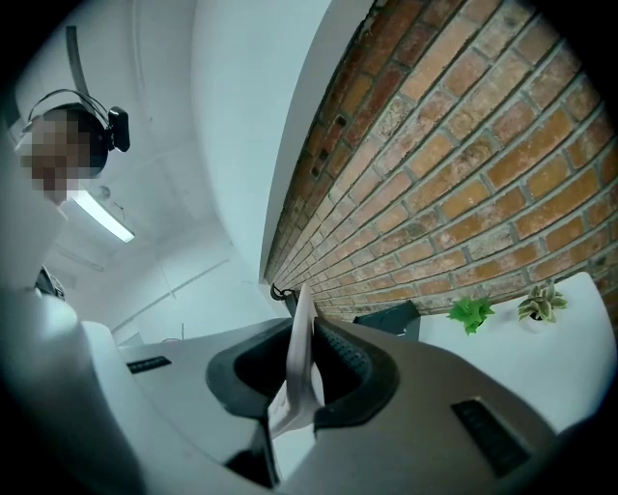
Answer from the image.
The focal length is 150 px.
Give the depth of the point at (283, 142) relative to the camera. 0.36 meters.
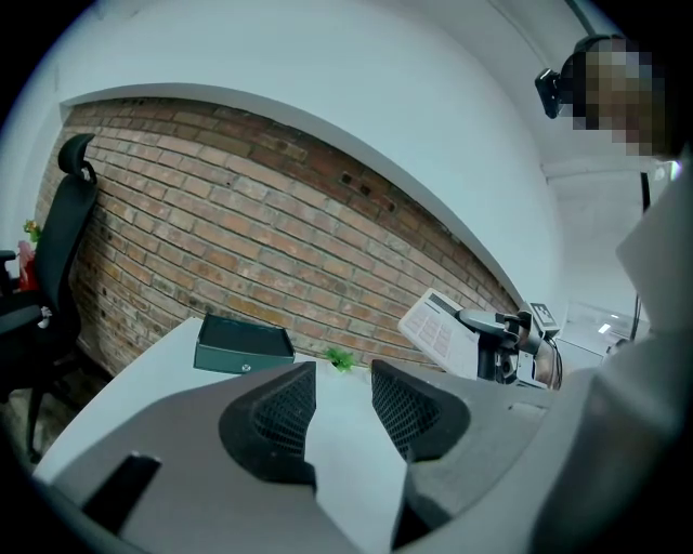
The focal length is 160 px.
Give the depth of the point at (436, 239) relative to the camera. 0.67 meters.
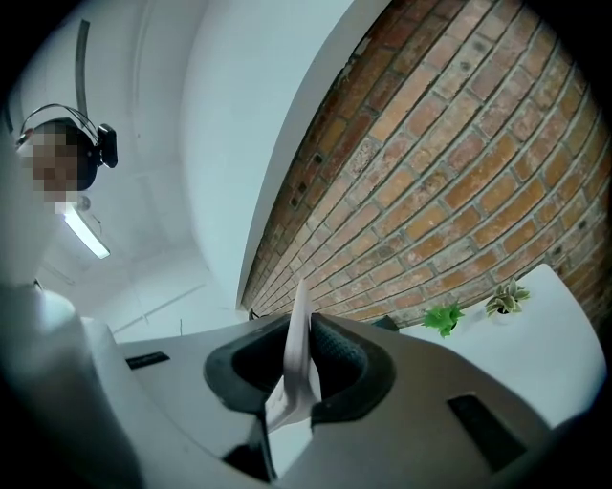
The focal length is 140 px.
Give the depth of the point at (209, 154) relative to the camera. 0.65 meters.
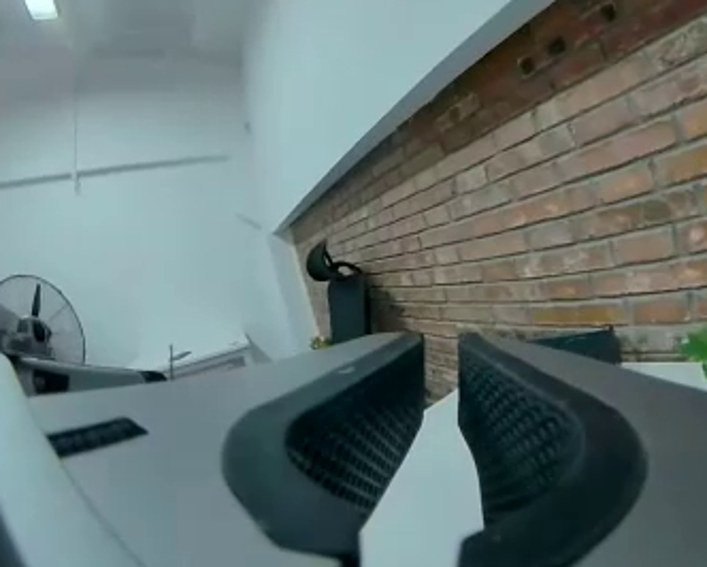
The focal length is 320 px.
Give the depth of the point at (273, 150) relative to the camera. 2.06 meters.
